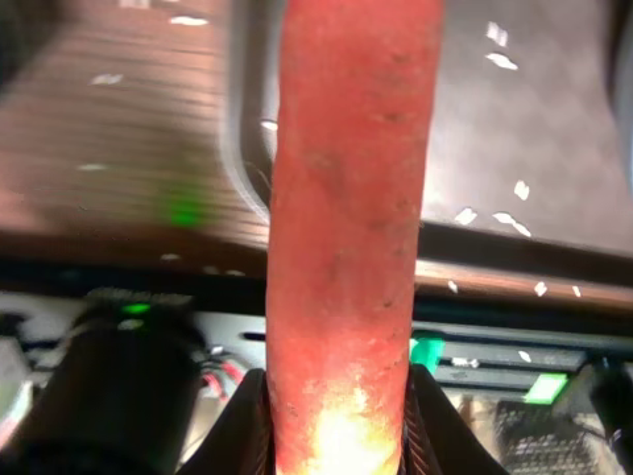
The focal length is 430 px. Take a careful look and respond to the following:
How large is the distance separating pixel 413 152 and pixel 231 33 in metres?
0.107

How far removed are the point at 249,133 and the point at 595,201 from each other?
0.146 metres

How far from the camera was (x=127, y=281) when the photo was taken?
204 millimetres

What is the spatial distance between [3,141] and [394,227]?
7.12 inches

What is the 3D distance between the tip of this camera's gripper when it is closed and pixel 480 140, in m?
0.114

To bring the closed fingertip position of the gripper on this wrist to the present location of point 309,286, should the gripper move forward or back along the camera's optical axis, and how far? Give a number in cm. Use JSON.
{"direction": "back", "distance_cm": 2.9}

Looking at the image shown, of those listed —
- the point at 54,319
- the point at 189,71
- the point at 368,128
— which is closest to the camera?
the point at 368,128

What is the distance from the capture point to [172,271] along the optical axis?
213mm

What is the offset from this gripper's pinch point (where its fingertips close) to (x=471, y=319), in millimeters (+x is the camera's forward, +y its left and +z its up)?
(110, -71, -6)

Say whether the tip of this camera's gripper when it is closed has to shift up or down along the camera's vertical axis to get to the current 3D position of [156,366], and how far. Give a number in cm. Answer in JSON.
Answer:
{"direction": "down", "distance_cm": 2.3}

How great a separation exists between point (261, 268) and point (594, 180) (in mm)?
152

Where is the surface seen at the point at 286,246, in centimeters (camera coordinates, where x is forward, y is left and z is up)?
(6.8, 0.5, -0.1)

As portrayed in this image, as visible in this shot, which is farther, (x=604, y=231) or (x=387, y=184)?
(x=604, y=231)

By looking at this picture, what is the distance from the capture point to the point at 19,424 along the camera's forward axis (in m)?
0.195

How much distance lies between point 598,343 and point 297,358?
203 millimetres

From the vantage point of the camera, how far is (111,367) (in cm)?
19.4

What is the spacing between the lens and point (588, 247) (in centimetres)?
18.9

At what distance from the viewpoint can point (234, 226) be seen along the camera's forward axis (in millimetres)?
196

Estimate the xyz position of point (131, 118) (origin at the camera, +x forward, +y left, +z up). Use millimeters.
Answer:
(167, 70, 46)

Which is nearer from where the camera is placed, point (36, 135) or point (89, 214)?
point (36, 135)

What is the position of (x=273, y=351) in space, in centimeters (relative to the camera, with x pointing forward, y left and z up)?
(7.3, 0.7, -1.9)

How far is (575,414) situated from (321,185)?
247 mm

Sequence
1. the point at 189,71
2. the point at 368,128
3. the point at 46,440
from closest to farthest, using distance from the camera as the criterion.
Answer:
the point at 368,128 → the point at 189,71 → the point at 46,440

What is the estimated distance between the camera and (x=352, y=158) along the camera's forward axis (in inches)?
2.44

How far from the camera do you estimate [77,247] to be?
0.209 meters

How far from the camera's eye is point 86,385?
7.59 inches

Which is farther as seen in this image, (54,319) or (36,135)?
(54,319)
